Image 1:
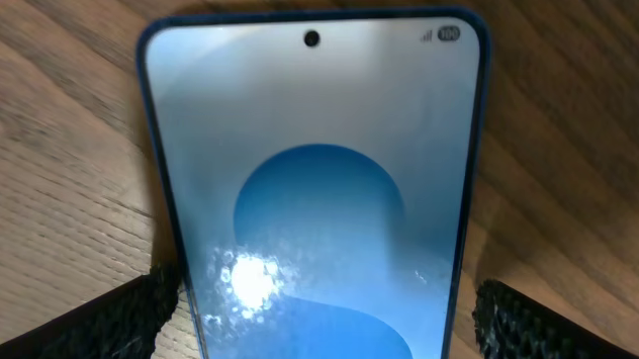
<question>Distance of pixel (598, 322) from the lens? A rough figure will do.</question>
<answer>111 mm</answer>
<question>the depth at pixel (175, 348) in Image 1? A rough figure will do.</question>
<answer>108 mm</answer>
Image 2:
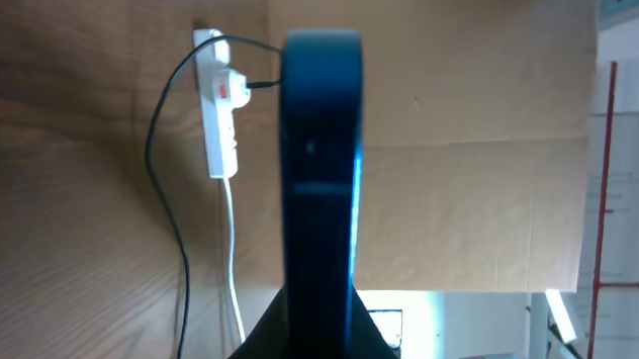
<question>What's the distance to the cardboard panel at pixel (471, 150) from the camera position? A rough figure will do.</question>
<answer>825 mm</answer>
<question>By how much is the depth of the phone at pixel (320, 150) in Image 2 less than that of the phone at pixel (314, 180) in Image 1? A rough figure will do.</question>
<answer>32 mm</answer>
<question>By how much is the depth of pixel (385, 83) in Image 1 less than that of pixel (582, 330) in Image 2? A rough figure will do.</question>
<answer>2954 mm</answer>
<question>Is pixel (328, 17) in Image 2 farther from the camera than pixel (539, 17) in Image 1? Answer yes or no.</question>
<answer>Yes</answer>
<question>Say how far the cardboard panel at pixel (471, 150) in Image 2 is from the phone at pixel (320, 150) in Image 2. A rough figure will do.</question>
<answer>869 mm</answer>
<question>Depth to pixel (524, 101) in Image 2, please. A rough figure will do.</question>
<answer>789 mm</answer>
